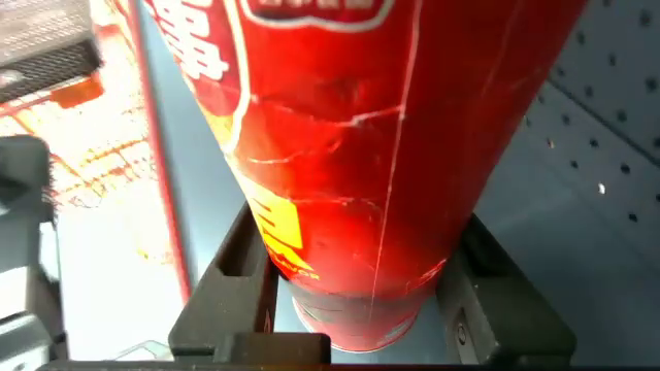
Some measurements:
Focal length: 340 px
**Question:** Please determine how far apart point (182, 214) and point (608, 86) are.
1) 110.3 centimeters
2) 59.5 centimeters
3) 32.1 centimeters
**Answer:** 3)

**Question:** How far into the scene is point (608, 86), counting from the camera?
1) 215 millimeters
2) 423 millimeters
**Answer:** 1)

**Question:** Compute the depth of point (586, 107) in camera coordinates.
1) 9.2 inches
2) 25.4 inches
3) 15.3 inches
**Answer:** 1)

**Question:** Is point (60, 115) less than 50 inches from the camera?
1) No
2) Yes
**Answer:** 2)

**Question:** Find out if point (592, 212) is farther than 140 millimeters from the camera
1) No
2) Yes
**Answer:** 2)

